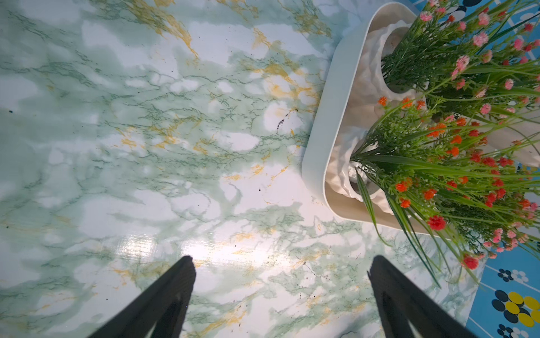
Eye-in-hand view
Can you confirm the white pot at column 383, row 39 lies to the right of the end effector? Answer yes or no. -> yes
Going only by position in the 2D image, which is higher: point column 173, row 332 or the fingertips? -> the fingertips
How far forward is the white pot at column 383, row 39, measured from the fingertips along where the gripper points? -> around 7.2 in
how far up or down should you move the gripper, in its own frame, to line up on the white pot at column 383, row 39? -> up 4.1 in
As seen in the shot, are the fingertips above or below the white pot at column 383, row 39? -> below
